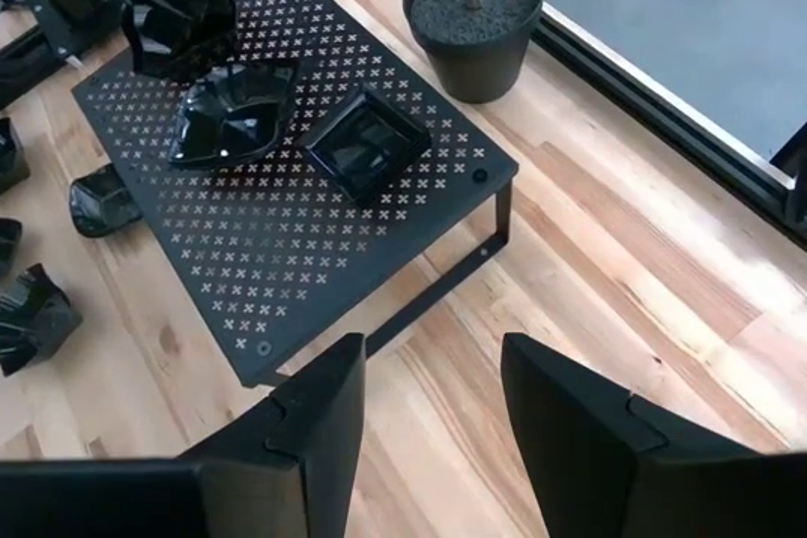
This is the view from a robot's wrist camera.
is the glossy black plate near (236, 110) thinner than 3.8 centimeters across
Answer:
nope
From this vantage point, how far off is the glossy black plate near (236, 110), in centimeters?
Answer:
32.9 centimeters
